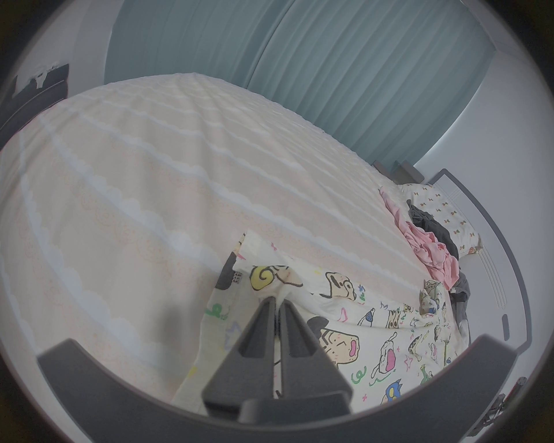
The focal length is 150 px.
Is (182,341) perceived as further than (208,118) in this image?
No

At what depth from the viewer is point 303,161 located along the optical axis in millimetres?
321

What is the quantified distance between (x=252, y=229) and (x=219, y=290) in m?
0.066

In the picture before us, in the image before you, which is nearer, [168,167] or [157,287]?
[157,287]

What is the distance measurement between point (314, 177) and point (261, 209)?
0.565 feet

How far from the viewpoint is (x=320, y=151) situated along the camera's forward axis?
458 mm

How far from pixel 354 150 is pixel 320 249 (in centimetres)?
137.0

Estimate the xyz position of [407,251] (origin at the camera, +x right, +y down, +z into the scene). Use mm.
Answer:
(365, 83, 329)

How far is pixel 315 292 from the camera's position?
0.121 m

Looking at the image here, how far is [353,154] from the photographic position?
0.795m

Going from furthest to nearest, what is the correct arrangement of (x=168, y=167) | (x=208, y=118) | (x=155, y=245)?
(x=208, y=118) > (x=168, y=167) > (x=155, y=245)

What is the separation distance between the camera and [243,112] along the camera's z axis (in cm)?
36.9

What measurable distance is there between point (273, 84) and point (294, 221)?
118.5 centimetres

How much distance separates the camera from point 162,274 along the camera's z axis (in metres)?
0.087

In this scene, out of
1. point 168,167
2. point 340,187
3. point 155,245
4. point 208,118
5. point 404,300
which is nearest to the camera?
point 155,245

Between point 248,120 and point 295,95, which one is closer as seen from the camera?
point 248,120

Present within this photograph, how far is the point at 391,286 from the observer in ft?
0.649

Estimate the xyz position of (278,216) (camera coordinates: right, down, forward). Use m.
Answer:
(0.002, -0.006, 0.176)

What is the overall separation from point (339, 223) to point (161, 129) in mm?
325

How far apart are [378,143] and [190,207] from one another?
5.053ft

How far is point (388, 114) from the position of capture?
88.2cm

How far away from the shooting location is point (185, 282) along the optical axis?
9.2 cm

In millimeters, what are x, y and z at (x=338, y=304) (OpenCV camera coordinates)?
(56, 76, 121)
